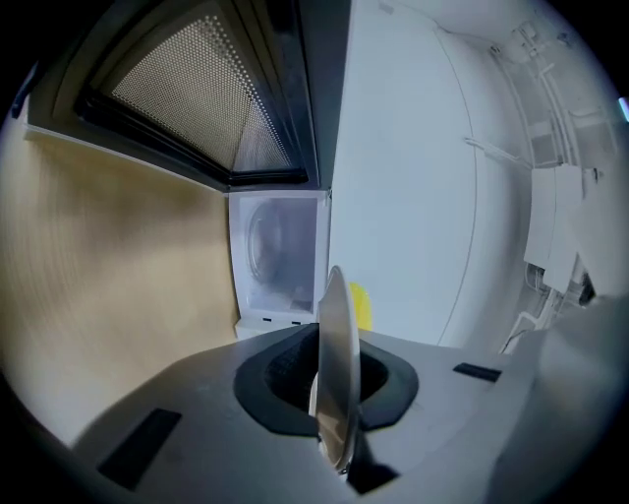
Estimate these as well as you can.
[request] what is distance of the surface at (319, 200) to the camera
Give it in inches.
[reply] ~11.2 inches
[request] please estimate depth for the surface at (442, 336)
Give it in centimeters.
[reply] ~98.1 centimeters
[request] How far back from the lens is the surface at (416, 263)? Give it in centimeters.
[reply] ~84.5 centimeters
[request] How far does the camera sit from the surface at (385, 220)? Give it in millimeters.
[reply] ~792 millimeters
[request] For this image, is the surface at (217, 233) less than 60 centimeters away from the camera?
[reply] yes
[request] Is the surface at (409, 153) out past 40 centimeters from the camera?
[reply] yes
